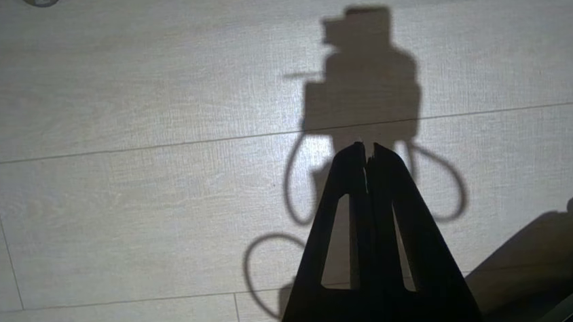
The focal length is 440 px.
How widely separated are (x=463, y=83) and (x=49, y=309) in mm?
610

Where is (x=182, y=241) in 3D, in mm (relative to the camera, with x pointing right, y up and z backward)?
(-130, -103, -573)

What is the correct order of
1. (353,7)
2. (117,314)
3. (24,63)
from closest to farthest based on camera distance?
(353,7) < (24,63) < (117,314)

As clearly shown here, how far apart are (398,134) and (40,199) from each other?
18.01 inches

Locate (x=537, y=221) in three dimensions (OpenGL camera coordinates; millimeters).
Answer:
(306, -73, -511)

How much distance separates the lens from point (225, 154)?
1.795ft

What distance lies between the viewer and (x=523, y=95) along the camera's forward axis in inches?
19.40

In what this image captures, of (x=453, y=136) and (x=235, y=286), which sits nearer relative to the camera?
(x=453, y=136)

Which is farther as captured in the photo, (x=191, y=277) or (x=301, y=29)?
(x=191, y=277)

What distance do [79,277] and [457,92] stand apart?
0.536m

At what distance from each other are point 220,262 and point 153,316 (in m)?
0.125

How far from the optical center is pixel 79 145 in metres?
0.570

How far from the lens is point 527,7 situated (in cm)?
47.8

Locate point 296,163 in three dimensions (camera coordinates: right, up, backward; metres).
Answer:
(0.014, -0.003, -0.538)

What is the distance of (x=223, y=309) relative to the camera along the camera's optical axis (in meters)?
0.584

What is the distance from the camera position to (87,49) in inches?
21.55

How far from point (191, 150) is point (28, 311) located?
1.081 ft

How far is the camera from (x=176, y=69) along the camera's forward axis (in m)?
0.538

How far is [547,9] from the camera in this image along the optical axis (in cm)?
47.5

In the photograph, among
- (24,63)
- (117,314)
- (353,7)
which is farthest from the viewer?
(117,314)

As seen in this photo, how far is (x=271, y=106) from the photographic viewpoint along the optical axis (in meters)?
0.531

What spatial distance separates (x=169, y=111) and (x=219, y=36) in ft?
0.353

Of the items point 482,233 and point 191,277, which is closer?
point 482,233
